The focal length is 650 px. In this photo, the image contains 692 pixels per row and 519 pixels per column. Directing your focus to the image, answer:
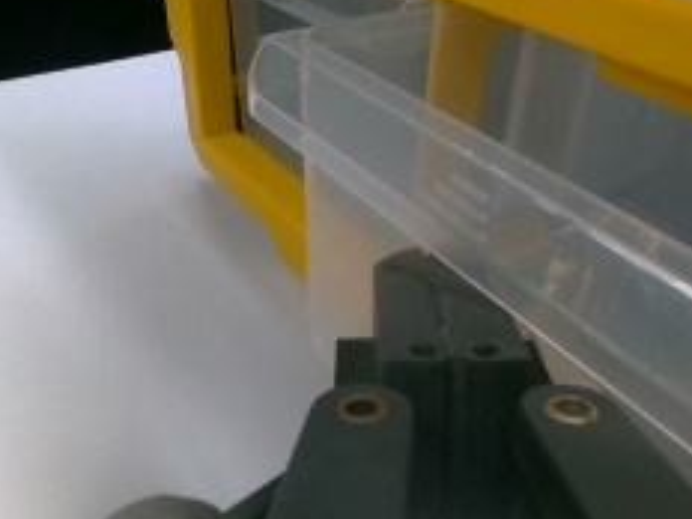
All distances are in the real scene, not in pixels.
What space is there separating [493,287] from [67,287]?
0.180m

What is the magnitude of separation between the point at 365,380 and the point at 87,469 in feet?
0.386

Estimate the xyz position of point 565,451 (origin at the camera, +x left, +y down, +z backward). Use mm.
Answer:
(-22, 19, -64)

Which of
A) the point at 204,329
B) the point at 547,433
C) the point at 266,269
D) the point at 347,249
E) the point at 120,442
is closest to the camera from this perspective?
the point at 547,433

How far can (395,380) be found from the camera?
0.258ft

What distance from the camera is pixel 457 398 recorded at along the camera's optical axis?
0.078 meters

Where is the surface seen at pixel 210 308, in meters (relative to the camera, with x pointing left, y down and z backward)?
(0.045, 0.016, -0.218)

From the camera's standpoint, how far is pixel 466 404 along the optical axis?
0.077 metres

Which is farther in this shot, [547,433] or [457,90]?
[457,90]

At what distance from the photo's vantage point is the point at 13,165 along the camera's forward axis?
11.42 inches

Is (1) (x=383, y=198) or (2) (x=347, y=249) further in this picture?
(2) (x=347, y=249)

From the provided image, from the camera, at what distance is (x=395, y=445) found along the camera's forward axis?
0.213ft

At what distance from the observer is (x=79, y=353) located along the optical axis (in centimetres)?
20.0

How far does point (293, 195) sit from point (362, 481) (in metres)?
0.179

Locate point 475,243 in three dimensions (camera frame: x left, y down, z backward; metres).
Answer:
(-0.017, -0.002, -0.085)

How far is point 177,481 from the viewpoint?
0.165 meters

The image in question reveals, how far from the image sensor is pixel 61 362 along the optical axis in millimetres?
197

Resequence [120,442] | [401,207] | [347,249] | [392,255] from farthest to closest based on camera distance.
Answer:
[120,442] > [347,249] > [392,255] > [401,207]

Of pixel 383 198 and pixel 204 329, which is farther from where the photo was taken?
pixel 204 329

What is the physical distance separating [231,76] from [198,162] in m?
0.053

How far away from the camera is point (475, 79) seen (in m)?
0.154

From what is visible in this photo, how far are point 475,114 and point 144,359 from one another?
0.121 metres

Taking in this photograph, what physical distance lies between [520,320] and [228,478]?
108 millimetres
